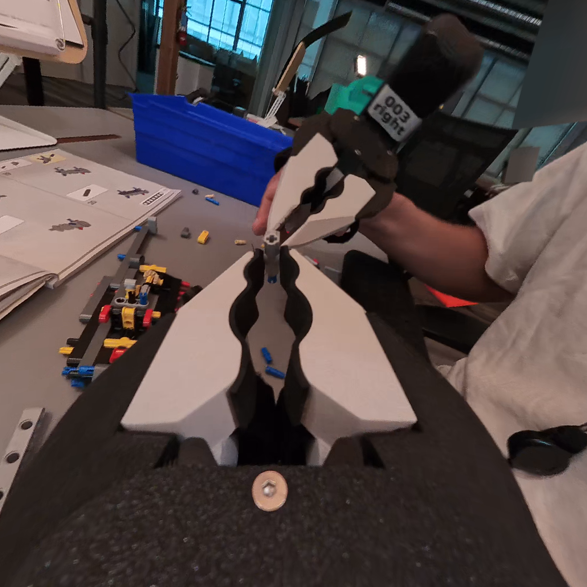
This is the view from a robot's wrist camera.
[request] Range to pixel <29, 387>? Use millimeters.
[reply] 163 millimeters.
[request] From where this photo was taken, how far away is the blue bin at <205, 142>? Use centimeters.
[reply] 46.1 centimeters.
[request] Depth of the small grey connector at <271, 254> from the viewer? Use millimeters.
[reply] 136 millimeters.
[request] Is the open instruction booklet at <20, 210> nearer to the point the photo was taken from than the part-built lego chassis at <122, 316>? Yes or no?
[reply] No.
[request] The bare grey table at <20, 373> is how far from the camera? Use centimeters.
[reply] 16.7 centimeters.
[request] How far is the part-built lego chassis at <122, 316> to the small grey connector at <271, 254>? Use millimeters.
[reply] 137 millimeters.
